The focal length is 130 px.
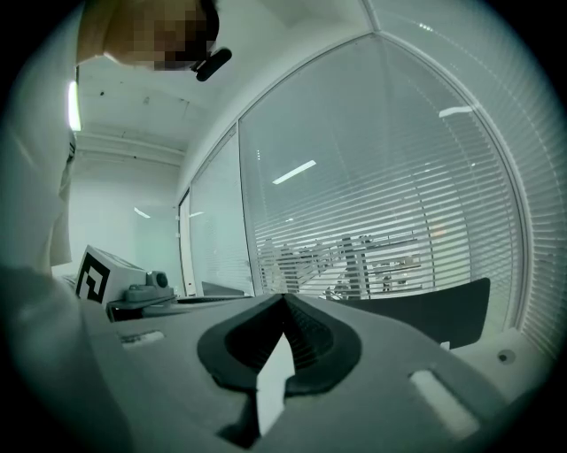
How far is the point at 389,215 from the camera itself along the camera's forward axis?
1.184 ft

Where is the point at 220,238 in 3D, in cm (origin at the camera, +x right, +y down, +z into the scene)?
(-48.5, 10.2, 95.3)

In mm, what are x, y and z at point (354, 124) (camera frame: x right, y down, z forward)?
(282, -404, 424)

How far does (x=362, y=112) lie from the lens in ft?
1.314

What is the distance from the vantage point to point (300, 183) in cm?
56.7

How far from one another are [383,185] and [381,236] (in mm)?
169

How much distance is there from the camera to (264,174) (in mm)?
707

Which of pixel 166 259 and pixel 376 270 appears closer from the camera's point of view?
pixel 376 270

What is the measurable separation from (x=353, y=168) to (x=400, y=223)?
246 mm

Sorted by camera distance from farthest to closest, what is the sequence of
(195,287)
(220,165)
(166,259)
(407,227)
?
1. (166,259)
2. (195,287)
3. (220,165)
4. (407,227)

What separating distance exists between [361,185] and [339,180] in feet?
0.268

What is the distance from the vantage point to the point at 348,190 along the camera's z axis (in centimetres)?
44.6

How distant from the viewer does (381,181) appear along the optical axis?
378 millimetres

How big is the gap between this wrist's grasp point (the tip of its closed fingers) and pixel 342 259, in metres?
0.403

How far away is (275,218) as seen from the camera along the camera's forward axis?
0.641m

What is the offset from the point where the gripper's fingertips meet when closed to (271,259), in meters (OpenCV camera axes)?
(-0.055, 0.117, 0.535)

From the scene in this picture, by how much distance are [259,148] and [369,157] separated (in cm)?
62.5

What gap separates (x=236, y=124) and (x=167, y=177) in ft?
6.541

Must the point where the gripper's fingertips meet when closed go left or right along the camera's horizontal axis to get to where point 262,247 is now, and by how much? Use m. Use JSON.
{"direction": "left", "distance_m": 0.104}

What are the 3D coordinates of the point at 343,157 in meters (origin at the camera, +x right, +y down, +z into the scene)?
(0.227, -0.262, 0.458)

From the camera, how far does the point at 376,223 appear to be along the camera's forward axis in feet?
1.266

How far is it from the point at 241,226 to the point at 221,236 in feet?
0.884

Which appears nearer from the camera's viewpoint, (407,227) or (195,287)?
(407,227)

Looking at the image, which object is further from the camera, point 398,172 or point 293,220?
point 293,220

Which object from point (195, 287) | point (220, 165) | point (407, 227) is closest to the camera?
point (407, 227)

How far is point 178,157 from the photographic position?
6.537ft

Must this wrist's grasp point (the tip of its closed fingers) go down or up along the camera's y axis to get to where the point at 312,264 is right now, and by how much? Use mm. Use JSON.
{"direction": "down", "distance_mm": 105}
